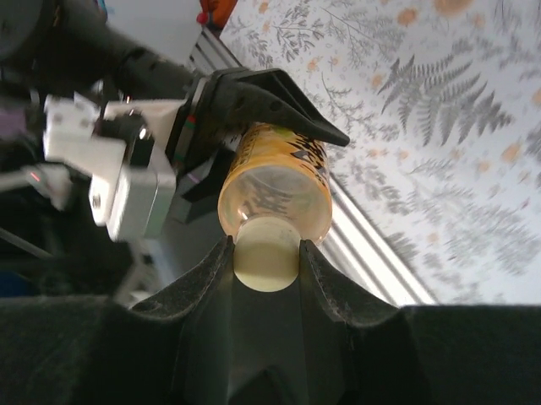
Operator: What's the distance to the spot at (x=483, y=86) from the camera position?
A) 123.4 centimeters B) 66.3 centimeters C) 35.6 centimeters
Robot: C)
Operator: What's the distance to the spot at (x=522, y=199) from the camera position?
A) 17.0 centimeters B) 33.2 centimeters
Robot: B)
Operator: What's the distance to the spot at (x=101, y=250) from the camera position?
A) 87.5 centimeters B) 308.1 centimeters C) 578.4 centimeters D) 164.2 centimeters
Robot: B)
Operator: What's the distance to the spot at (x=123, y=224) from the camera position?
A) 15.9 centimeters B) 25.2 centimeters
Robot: A)
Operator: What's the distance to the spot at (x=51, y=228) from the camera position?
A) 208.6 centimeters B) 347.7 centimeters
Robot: B)
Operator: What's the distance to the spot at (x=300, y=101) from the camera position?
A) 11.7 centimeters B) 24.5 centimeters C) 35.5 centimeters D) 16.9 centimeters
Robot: B)
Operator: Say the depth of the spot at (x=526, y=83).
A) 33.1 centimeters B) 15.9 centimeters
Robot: A)
